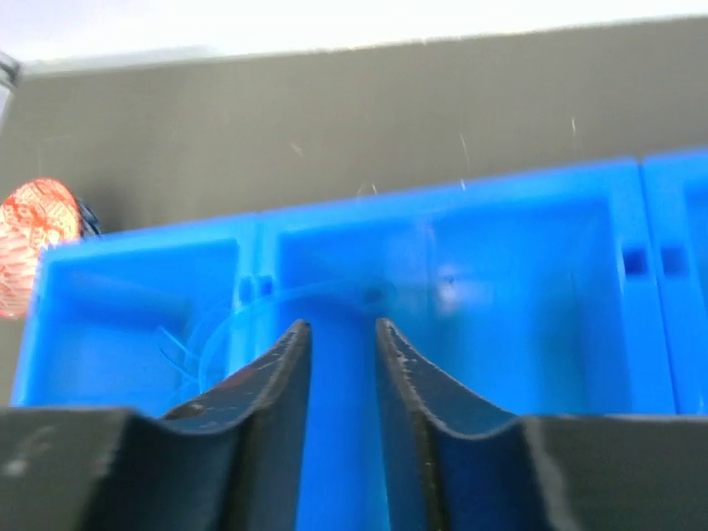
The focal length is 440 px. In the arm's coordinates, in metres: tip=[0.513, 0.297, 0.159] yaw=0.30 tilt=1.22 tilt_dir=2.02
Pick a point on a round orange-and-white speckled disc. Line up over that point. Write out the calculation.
Round orange-and-white speckled disc: at (40, 216)
Spot straight below the gripper: (425, 365)
Gap right in the picture ≈ -0.341 m
Gap up in the picture ≈ 0.140 m
Picture right, in the arm's axes = (cos(yaw), sin(yaw)) = (cos(0.30), sin(0.30)) = (0.955, 0.296)
Picture up, in the arm's axes = (-sin(yaw), cos(yaw)) = (-0.296, 0.955)
Move = gap right * picture right + gap up * picture up = -0.341 * (0.955, 0.296) + 0.140 * (-0.296, 0.955) = (-0.367, 0.033) m
Target = tip + move = (0.513, 0.297) + (-0.367, 0.033) = (0.146, 0.330) m
Length of the move = sqrt((-0.367)^2 + 0.033^2) = 0.368 m
Lined up already (within 0.02 m)? 0.368 >= 0.02, so no
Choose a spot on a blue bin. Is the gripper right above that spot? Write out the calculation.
Blue bin: at (675, 176)
Spot straight below the gripper: (425, 365)
Gap right in the picture ≈ 0.111 m
Gap up in the picture ≈ 0.047 m
Picture right, in the arm's axes = (cos(yaw), sin(yaw)) = (cos(0.30), sin(0.30)) = (0.955, 0.296)
Picture up, in the arm's axes = (-sin(yaw), cos(yaw)) = (-0.296, 0.955)
Move = gap right * picture right + gap up * picture up = 0.111 * (0.955, 0.296) + 0.047 * (-0.296, 0.955) = (0.092, 0.078) m
Target = tip + move = (0.513, 0.297) + (0.092, 0.078) = (0.605, 0.375) m
Length of the move = sqrt(0.092^2 + 0.078^2) = 0.121 m
Lined up (within 0.02 m)? 0.121 >= 0.02, so no
